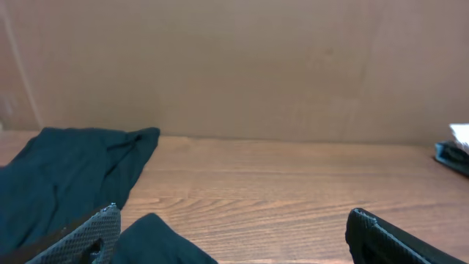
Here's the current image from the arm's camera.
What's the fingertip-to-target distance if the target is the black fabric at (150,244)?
24.6 cm
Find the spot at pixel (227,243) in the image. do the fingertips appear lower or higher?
higher
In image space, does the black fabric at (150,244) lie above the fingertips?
no
